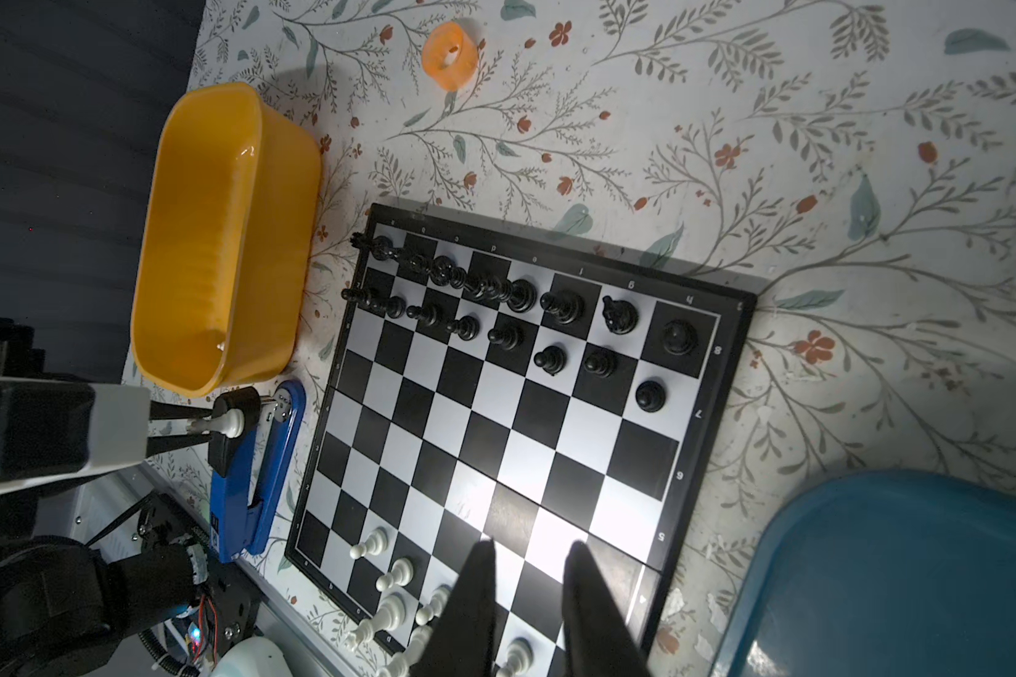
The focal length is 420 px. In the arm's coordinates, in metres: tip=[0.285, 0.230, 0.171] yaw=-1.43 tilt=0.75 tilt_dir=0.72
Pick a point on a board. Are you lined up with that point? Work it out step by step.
Board: pixel (504, 428)
Where the gripper would land if lowered straight down: (647, 464)
Error right in the picture ≈ -0.088 m
Error up in the picture ≈ 0.014 m
Picture right, in the arm's axes = (cos(yaw), sin(yaw)) = (cos(-1.43), sin(-1.43)) = (0.140, -0.990)
Picture up, in the arm's axes = (-sin(yaw), cos(yaw)) = (0.990, 0.140)
Move = error right * picture right + error up * picture up = -0.088 * (0.140, -0.990) + 0.014 * (0.990, 0.140) = (0.002, 0.089) m
Target = tip + move = (0.285, 0.230) + (0.002, 0.089) = (0.287, 0.319) m
Length of the move = sqrt(0.002^2 + 0.089^2) = 0.089 m
Lined up (within 0.02 m)? 0.089 >= 0.02, so no
